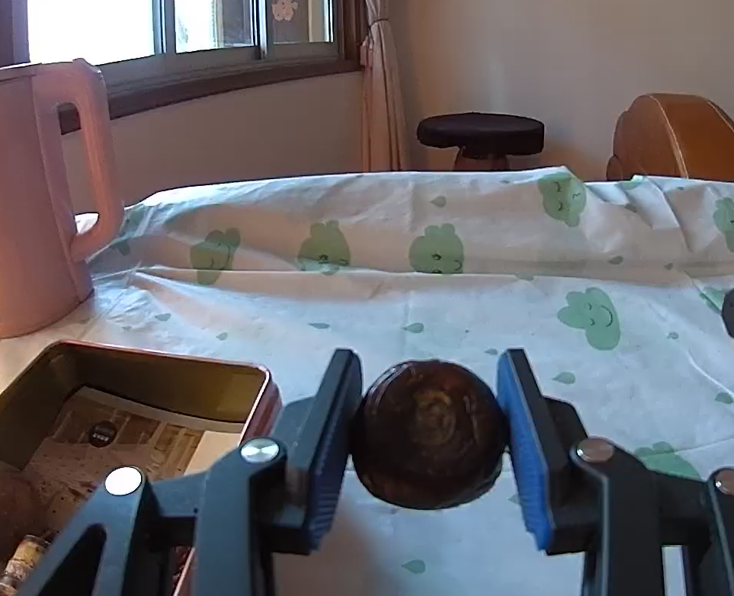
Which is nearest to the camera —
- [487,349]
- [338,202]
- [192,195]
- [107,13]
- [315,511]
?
[315,511]

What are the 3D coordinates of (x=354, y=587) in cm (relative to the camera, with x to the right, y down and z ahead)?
(-0.9, 11.2, 15.6)

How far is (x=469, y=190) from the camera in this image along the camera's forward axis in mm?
386

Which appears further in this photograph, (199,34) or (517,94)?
(517,94)

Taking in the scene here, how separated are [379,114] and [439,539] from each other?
2271 mm

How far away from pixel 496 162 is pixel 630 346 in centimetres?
188.7

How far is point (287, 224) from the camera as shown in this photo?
390 mm

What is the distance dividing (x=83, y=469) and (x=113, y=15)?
1.365 meters

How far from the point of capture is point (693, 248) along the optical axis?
0.332m

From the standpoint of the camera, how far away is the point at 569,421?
0.085 metres

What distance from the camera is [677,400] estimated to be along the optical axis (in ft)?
0.707

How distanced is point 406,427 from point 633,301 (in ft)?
0.901

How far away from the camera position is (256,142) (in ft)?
5.306

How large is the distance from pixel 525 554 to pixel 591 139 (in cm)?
246.2

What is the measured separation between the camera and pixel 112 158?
1.088 ft

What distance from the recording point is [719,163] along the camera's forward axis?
0.961 m

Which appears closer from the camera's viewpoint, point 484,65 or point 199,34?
point 199,34

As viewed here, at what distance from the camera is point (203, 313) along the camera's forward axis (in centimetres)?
33.5

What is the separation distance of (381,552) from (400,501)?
0.090 m

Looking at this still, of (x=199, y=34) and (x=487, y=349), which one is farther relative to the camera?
(x=199, y=34)

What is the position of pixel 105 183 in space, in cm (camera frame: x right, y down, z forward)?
(-21.8, -8.6, 33.3)

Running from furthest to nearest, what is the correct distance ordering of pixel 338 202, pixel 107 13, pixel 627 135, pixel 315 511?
1. pixel 627 135
2. pixel 107 13
3. pixel 338 202
4. pixel 315 511

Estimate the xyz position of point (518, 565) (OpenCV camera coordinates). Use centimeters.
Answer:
(5.5, 10.7, 15.5)
